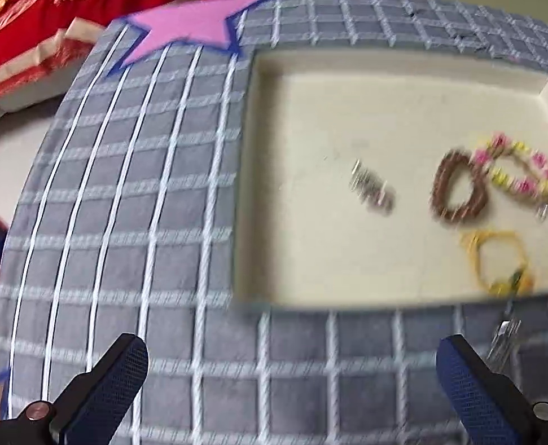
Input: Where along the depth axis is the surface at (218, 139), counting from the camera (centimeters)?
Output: 26.8 cm
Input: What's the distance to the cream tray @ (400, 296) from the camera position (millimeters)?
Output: 197 mm
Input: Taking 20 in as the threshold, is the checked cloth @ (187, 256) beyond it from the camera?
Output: no
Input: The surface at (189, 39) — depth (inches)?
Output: 13.5 in
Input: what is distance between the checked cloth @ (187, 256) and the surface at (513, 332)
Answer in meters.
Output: 0.222 m
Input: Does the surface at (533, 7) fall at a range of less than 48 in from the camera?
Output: yes
